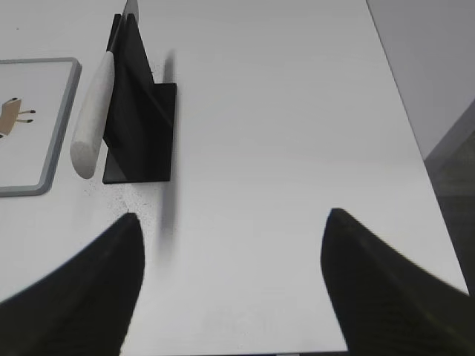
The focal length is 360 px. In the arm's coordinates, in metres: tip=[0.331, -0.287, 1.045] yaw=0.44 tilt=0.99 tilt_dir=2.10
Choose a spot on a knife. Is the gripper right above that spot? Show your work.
Knife: pixel (93, 122)
Going straight down, the gripper lands at: (267, 340)
Gap right in the picture ≈ -0.126 m
Gap up in the picture ≈ 0.146 m
Picture right, in the arm's axes = (cos(yaw), sin(yaw)) = (cos(0.44), sin(0.44)) = (0.905, 0.426)
Picture up, in the arm's axes = (-sin(yaw), cos(yaw)) = (-0.426, 0.905)
Move = gap right × picture right + gap up × picture up = -0.126 × (0.905, 0.426) + 0.146 × (-0.426, 0.905) = (-0.176, 0.078) m
Goal = tip + move = (0.331, -0.287) + (-0.176, 0.078) = (0.155, -0.209) m
Length of the move = √((-0.176)² + 0.078²) = 0.193 m
Lined up (within 0.02 m)? 0.193 ≥ 0.02, so no
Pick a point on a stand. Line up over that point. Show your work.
Stand: pixel (140, 126)
Going straight down, the gripper lands at: (267, 340)
Gap right in the picture ≈ -0.131 m
Gap up in the picture ≈ 0.221 m
Picture right, in the arm's axes = (cos(yaw), sin(yaw)) = (cos(0.44), sin(0.44)) = (0.905, 0.426)
Picture up, in the arm's axes = (-sin(yaw), cos(yaw)) = (-0.426, 0.905)
Move = gap right × picture right + gap up × picture up = -0.131 × (0.905, 0.426) + 0.221 × (-0.426, 0.905) = (-0.213, 0.144) m
Goal = tip + move = (0.331, -0.287) + (-0.213, 0.144) = (0.118, -0.143) m
Length of the move = √((-0.213)² + 0.144²) = 0.257 m
Already lined up (within 0.02 m)? 0.257 ≥ 0.02, so no
